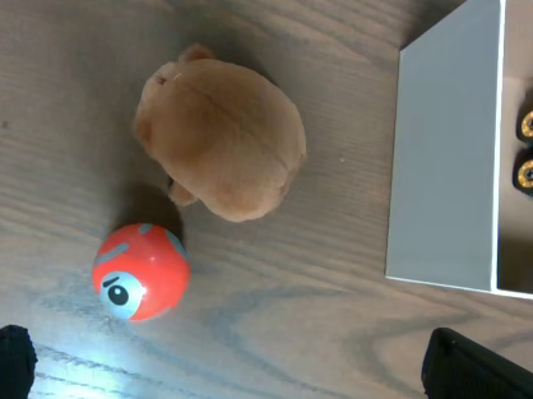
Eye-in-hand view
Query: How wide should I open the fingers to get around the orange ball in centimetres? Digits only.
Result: 5.4
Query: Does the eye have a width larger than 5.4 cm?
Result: No
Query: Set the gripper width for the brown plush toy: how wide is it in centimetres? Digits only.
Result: 10.2
